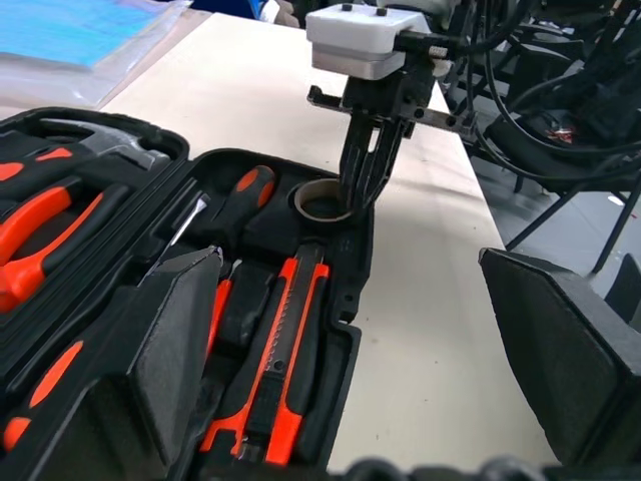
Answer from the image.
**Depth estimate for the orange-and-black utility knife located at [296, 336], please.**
About 19.7 cm

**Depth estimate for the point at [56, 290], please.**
About 18.8 cm

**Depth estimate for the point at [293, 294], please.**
About 21.8 cm

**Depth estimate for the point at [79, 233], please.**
About 21.5 cm

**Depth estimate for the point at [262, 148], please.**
About 37.0 cm

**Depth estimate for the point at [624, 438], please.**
About 6.0 cm

